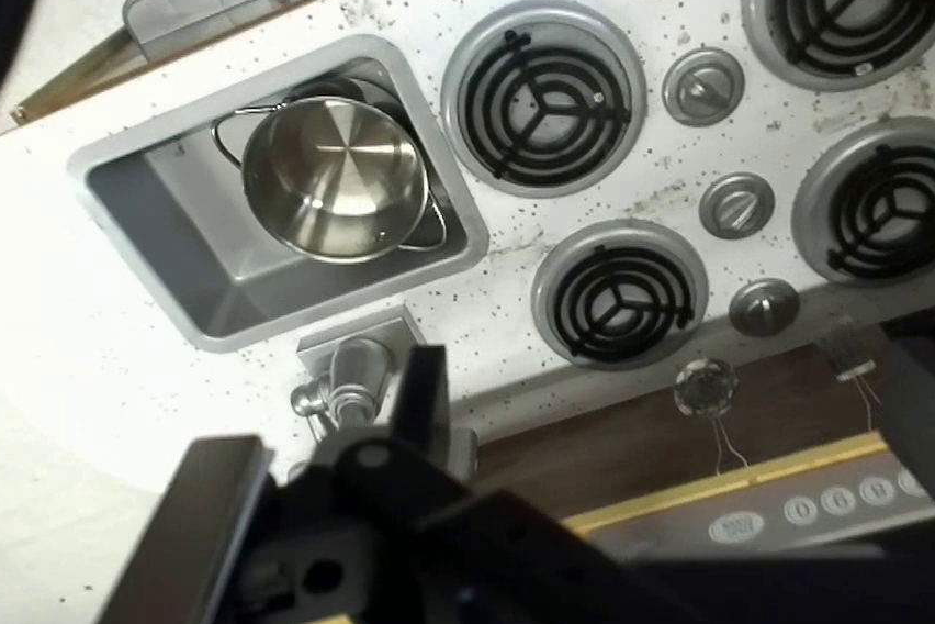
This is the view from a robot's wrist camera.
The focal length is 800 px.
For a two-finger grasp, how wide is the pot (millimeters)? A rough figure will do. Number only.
127
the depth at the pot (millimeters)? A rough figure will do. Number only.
572
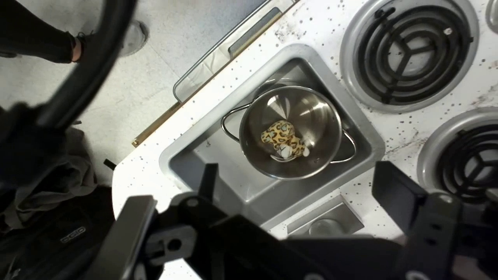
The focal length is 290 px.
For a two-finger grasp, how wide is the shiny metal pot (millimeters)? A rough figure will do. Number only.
126
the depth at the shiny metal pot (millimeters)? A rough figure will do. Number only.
347
